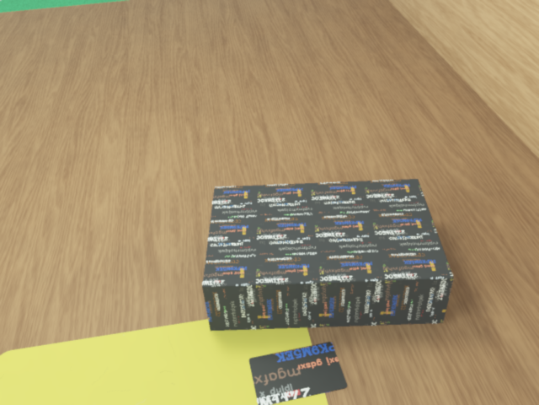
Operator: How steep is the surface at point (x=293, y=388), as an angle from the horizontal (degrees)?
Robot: about 0 degrees
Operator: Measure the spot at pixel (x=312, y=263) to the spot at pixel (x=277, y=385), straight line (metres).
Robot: about 0.120 metres
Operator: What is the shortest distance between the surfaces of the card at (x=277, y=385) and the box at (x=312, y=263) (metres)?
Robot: about 0.019 metres
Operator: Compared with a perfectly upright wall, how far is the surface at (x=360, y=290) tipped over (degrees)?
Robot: about 0 degrees
